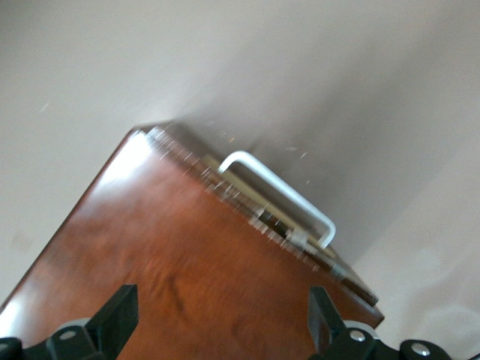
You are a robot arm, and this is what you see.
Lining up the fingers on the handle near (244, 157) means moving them 12 millimeters to the right and 76 millimeters up.
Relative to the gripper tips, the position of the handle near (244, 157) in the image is higher.
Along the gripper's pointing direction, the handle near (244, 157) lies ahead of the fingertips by 180 millimeters.
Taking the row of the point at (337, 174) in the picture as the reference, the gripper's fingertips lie below it.
